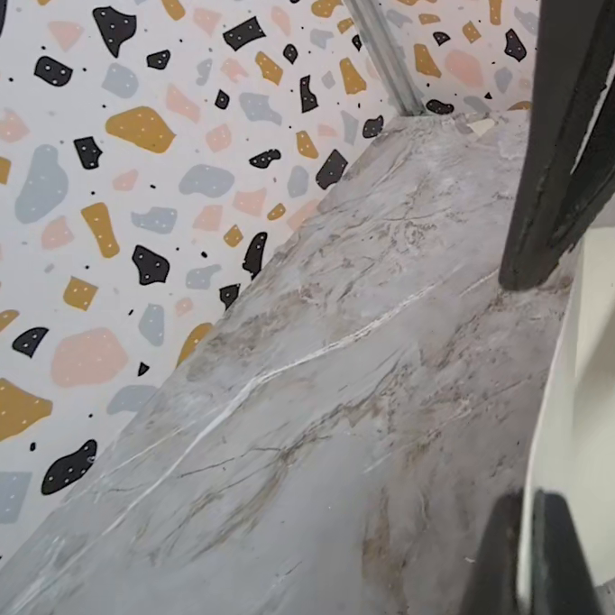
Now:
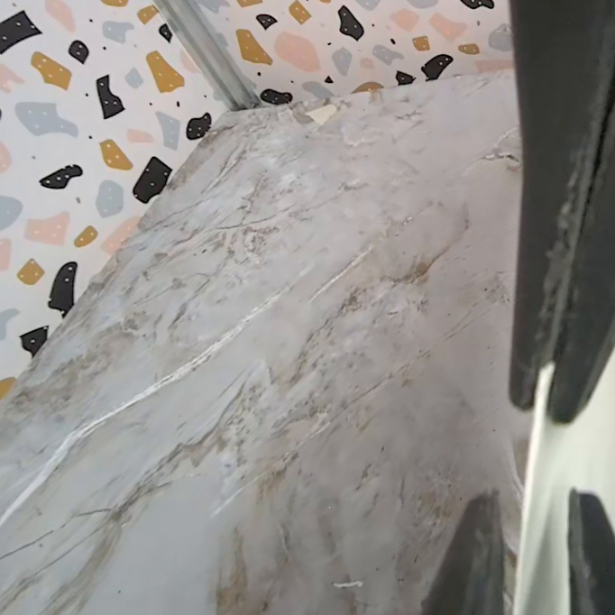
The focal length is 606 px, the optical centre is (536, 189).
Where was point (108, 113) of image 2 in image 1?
[306, 108]
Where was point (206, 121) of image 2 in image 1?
[379, 122]
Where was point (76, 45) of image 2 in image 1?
[289, 48]
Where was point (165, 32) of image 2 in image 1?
[357, 41]
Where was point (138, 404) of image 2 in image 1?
[308, 363]
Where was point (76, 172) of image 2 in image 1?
[276, 156]
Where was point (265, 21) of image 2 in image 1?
[440, 38]
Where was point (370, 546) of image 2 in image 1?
hidden
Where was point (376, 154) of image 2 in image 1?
hidden
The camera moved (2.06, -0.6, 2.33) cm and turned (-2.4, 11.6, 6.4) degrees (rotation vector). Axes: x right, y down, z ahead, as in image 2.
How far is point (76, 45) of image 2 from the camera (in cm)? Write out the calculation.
In image 1: (289, 48)
Lens distortion: small, but non-square pixels can throw off triangulation
Estimated depth ≈ 64.6 cm
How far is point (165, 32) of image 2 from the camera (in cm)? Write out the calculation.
In image 1: (357, 41)
Lens distortion: small, but non-square pixels can throw off triangulation
Estimated depth ≈ 75.1 cm
